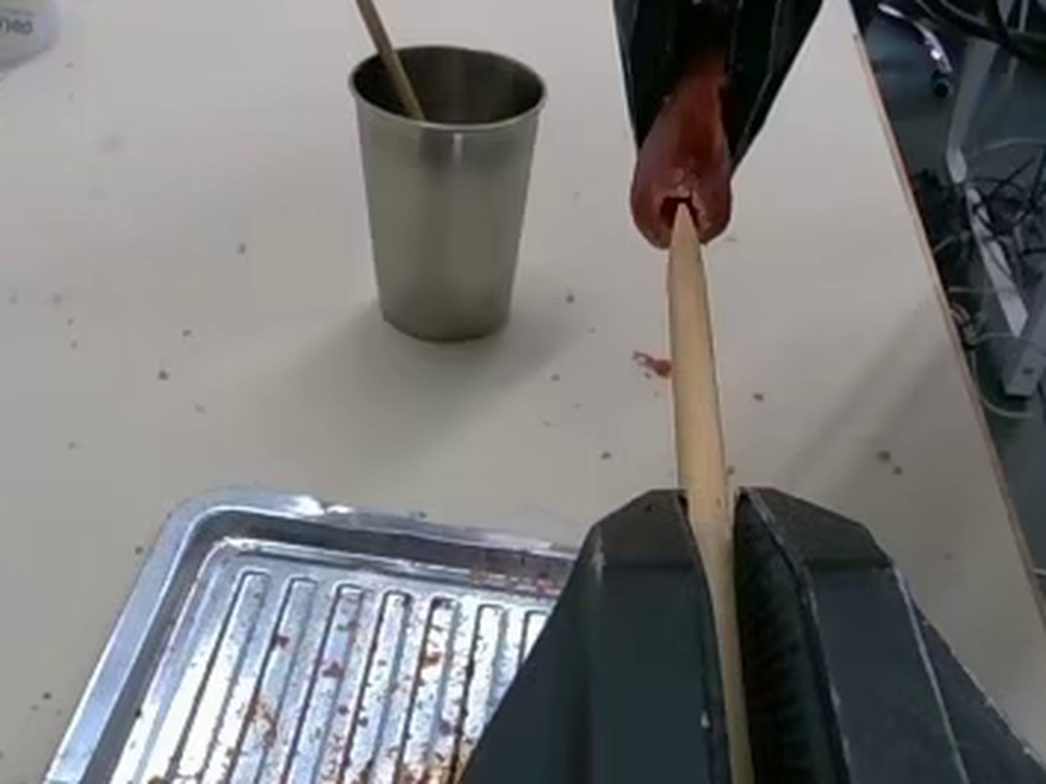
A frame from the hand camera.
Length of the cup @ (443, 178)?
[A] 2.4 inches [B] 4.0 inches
[B] 4.0 inches
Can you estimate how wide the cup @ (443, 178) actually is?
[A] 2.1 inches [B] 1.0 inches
[A] 2.1 inches
